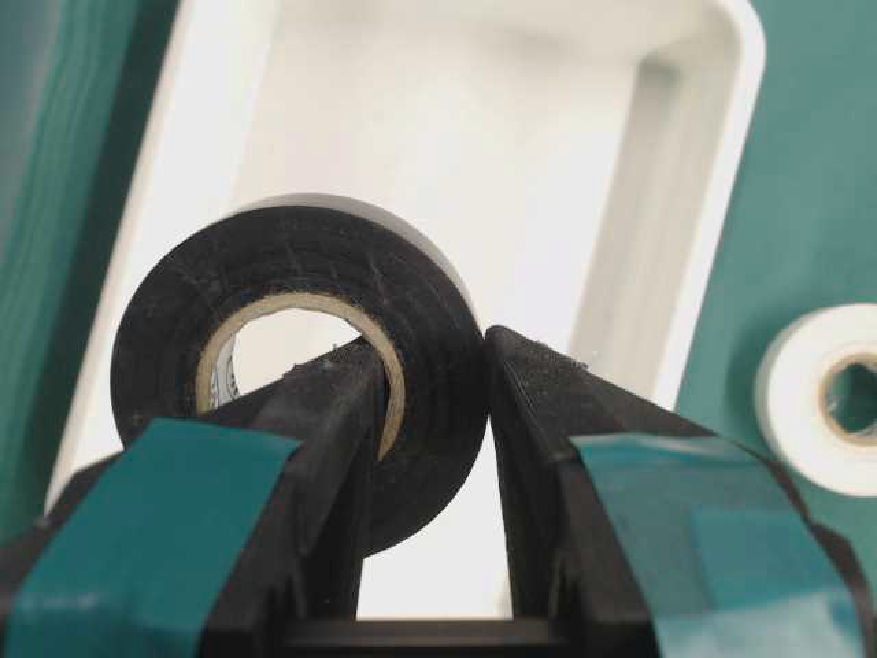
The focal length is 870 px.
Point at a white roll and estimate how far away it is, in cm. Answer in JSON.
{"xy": [829, 342], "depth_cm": 35.1}
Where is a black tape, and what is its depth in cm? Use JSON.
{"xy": [256, 254], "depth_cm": 14.2}
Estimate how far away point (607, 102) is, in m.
0.375
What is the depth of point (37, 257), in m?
0.384
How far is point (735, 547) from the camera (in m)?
0.076
